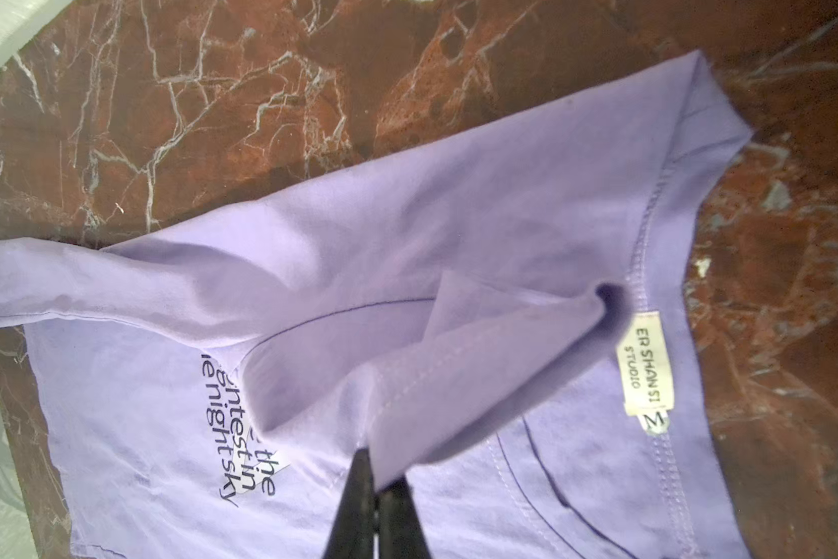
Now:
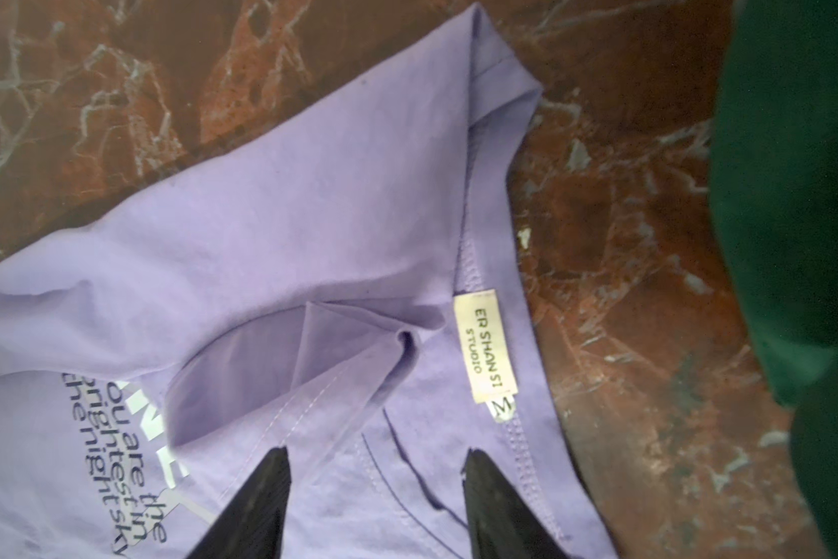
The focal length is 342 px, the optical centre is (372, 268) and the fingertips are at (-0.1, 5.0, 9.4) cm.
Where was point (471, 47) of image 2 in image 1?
[688, 89]
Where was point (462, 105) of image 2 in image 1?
[667, 141]
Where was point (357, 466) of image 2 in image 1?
[483, 455]
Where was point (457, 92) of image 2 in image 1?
[665, 128]
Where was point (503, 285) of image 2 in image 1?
[668, 308]
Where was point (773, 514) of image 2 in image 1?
out of view
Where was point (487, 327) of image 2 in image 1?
[648, 346]
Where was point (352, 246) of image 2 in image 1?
[513, 245]
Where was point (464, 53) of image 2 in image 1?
[681, 94]
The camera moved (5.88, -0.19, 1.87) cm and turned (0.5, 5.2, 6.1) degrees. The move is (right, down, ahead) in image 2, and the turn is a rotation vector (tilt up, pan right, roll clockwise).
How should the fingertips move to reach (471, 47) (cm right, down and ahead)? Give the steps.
In image 1: (688, 89)
Lens distortion: small
Without the rotation = (688, 89) rotated by (-0.5, -5.2, -6.1) degrees = (615, 77)
Parallax in x = 615 − 471 = 144 px
Pixels from centre = 615 − 372 = 243 px
Depth = (focal length × move right − pixels from centre × move ahead) ÷ parallax = (342 × 5.88 − 243 × 1.87) ÷ 144 = (2010.96 − 454.41) ÷ 144 = 1556.55 ÷ 144 = 10.8 cm
Right of the camera ≈ 3.1 cm
Down from the camera ≈ -6.6 cm
From the fingertips = (right, down, depth) − fingertips = (3.1, -6.6, 10.8) − (-0.1, 5.0, 9.4) = (3.2, -11.6, 1.4) cm
Between the fingers? no
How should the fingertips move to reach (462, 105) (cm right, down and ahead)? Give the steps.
In image 1: (667, 141)
Lens distortion: small
Without the rotation = (667, 141) rotated by (-0.5, -5.2, -6.1) degrees = (602, 126)
Parallax in x = 602 − 462 = 140 px
Pixels from centre = 602 − 372 = 230 px
Depth = (focal length × move right − pixels from centre × move ahead) ÷ parallax = (342 × 5.88 − 230 × 1.87) ÷ 140 = (2010.96 − 430.1) ÷ 140 = 1580.86 ÷ 140 = 11.3 cm
Right of the camera ≈ 3.0 cm
Down from the camera ≈ -5.1 cm
From the fingertips = (right, down, depth) − fingertips = (3.0, -5.1, 11.3) − (-0.1, 5.0, 9.4) = (3.1, -10.1, 1.9) cm
Between the fingers? no
